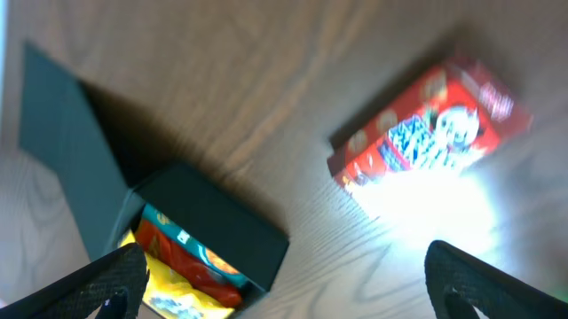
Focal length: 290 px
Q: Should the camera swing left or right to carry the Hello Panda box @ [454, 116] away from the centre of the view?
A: Left.
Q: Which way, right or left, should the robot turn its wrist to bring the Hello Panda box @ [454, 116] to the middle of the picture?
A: Right.
